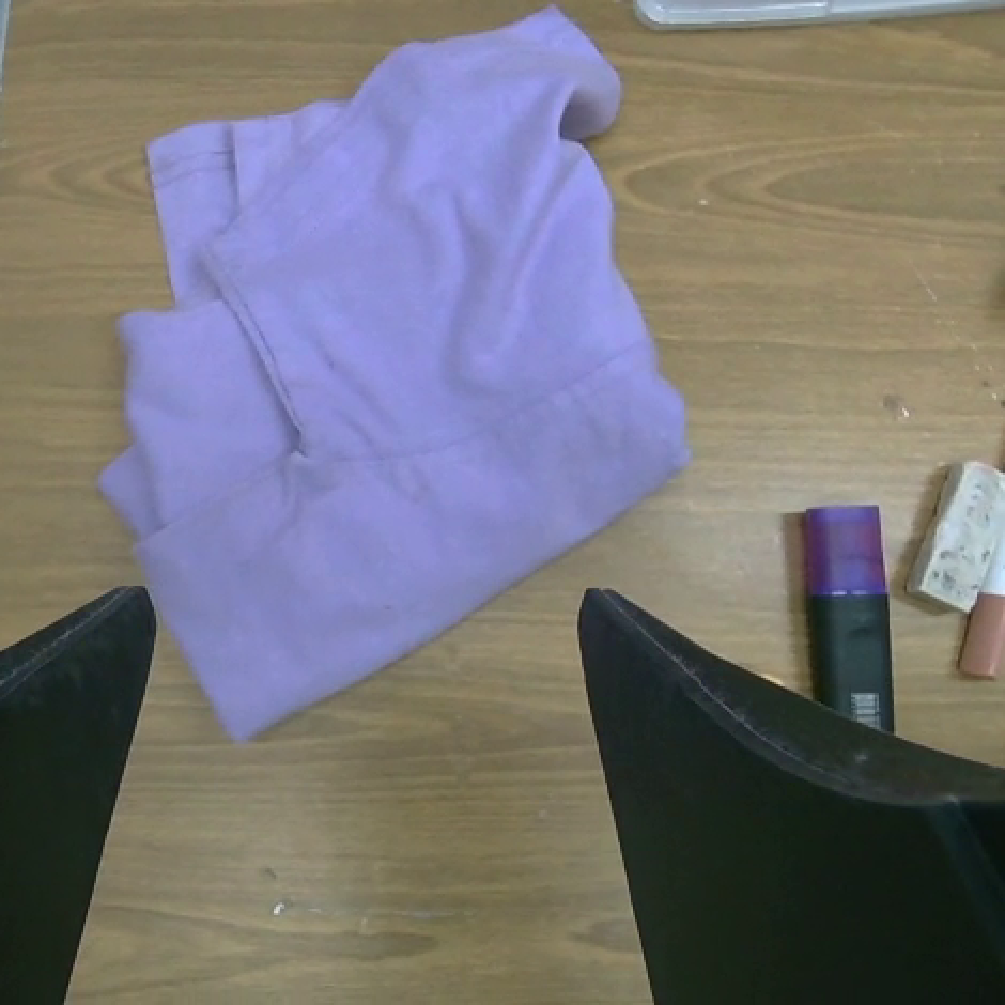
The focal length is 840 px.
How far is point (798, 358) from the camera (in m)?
0.325
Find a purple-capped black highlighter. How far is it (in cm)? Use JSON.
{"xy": [849, 629], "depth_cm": 29.6}
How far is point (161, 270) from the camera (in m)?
0.329
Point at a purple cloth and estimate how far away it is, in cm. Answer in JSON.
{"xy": [394, 430], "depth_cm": 28.5}
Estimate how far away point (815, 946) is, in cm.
6.8
